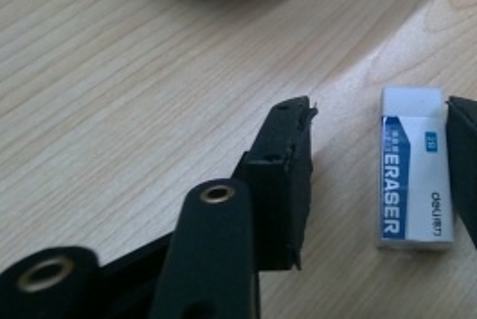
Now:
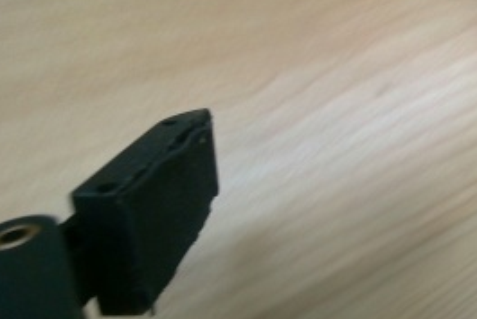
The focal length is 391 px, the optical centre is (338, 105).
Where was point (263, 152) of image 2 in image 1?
out of view
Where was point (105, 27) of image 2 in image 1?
out of view
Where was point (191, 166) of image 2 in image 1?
on the gripper
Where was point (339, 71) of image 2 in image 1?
out of view
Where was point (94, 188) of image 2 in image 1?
on the gripper
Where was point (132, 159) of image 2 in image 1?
on the gripper
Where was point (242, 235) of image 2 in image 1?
out of view
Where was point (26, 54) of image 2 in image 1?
out of view
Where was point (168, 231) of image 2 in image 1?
on the gripper
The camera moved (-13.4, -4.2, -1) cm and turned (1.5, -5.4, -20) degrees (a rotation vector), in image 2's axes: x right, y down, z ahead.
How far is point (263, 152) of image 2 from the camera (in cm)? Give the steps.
Match in image 1: out of view, so can't triangulate
Estimated depth ≈ 13.1 cm
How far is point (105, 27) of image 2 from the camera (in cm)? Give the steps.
Match in image 1: out of view, so can't triangulate
Estimated depth ≈ 15.1 cm
